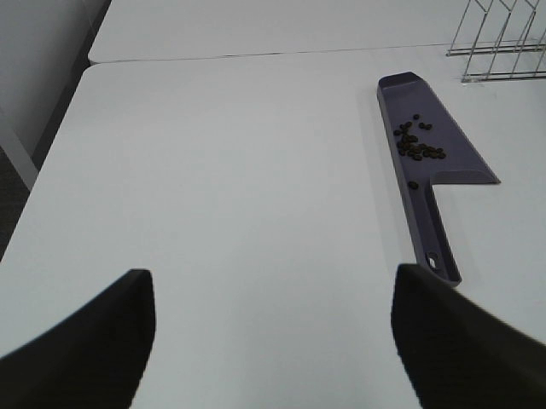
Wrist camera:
Find the distance between the dustpan at pixel (409, 97) and the camera. No need to be exact. -> 601 millimetres
nearer the camera? the surface at (119, 84) or the surface at (111, 173) -> the surface at (111, 173)
From where this photo was taken, how far away is the surface at (217, 198)? No need to be exact. -> 485 millimetres
Is the surface at (432, 57) or the surface at (481, 363) the nearer one? -> the surface at (481, 363)
the depth at the surface at (288, 256)? No need to be exact. -> 430 millimetres
